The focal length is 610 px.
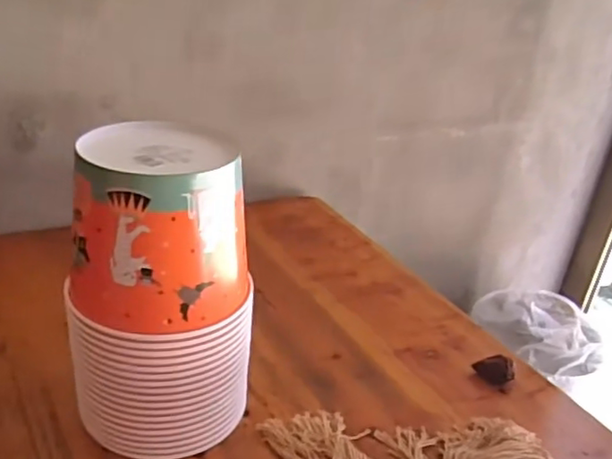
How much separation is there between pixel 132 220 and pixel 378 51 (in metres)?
0.726

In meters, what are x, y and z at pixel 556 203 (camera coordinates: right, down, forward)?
(0.602, -0.062, 1.475)

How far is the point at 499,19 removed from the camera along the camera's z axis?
3.788ft

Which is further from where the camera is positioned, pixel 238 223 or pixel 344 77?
pixel 344 77

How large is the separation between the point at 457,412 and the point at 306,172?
0.545 m

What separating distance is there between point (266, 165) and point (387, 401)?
19.53 inches

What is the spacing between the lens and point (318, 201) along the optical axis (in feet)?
3.426

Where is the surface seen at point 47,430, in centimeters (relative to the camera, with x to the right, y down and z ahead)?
(-24.0, 18.7, 55.8)

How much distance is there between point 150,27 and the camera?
0.833 meters

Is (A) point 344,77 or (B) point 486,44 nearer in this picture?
(A) point 344,77

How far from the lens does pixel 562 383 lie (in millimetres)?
1229

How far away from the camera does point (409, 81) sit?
3.745ft

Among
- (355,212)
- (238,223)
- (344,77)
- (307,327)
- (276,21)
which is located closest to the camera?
(238,223)

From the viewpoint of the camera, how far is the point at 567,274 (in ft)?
5.353

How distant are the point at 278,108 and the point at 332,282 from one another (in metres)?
0.328

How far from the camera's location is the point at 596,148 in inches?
56.61

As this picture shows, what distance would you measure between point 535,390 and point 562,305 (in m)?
0.739

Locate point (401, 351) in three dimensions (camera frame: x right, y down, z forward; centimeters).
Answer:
(11.3, 14.5, 72.4)

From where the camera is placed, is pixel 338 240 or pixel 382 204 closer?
pixel 338 240

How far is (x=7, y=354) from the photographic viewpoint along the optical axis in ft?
2.099

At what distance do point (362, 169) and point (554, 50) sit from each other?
1.548 ft

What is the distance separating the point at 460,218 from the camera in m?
1.385

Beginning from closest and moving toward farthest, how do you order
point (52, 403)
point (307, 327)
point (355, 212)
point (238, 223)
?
point (238, 223) < point (52, 403) < point (307, 327) < point (355, 212)
